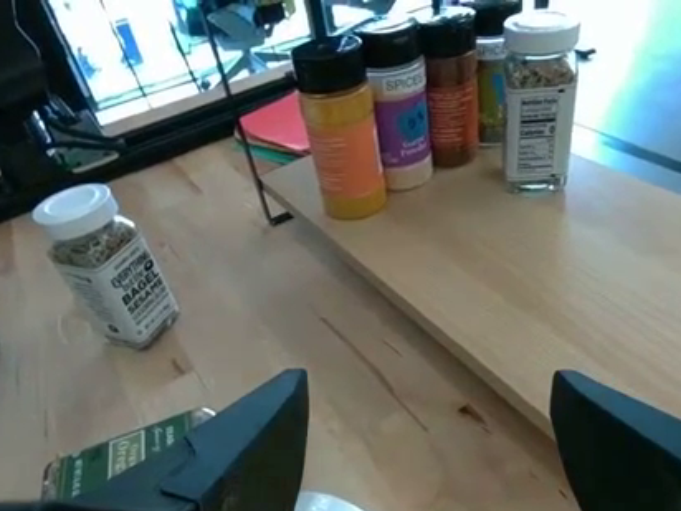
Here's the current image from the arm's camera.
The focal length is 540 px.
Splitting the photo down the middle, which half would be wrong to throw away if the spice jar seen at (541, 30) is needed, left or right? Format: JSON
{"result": "right"}
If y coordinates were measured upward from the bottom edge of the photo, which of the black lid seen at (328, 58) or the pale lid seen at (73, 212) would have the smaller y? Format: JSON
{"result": "the pale lid"}
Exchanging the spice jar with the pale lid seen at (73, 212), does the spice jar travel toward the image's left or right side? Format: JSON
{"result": "left"}
